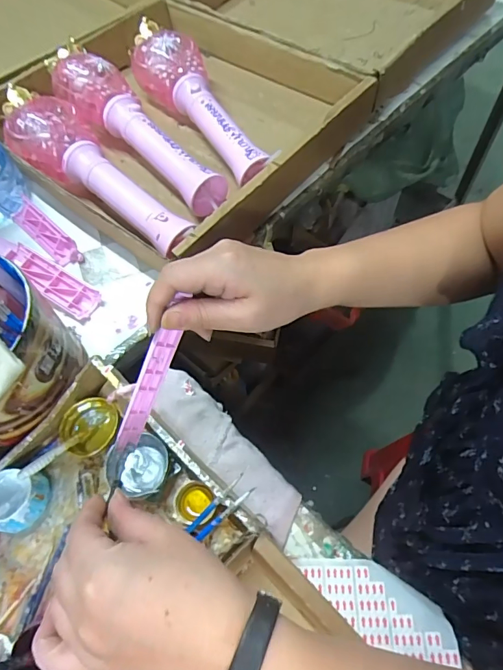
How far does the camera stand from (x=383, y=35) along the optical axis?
25.45 inches

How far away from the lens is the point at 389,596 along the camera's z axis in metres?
0.31

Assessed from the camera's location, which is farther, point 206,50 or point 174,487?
point 206,50

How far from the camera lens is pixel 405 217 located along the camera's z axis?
1.39 m

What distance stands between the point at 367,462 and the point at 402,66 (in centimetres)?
80.9

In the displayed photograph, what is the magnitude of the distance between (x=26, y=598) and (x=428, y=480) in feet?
1.18

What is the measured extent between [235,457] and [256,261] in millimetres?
172

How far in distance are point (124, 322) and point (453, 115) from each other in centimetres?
105.6

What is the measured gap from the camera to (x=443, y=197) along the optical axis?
4.359ft

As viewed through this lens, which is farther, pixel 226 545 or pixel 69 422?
pixel 69 422

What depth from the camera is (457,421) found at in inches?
14.94

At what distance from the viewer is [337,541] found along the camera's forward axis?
0.33 metres

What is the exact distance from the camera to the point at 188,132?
0.57 m

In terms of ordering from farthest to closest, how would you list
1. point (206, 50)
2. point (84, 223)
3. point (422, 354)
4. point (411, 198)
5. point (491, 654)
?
point (411, 198) → point (422, 354) → point (206, 50) → point (84, 223) → point (491, 654)

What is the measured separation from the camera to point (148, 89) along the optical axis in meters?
0.57

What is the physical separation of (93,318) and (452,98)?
101.9cm

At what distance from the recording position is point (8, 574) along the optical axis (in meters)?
0.33

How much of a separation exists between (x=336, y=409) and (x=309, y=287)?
2.812ft

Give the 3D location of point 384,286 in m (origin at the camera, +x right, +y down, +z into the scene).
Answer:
(0.105, -0.038, 0.342)

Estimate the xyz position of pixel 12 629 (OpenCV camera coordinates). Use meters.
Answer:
(-0.171, 0.210, 0.311)

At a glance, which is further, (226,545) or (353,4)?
(353,4)

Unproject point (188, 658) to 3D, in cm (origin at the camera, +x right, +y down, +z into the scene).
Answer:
(-2.9, 14.9, 20.1)

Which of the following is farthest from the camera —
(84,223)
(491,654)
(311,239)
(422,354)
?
(422,354)
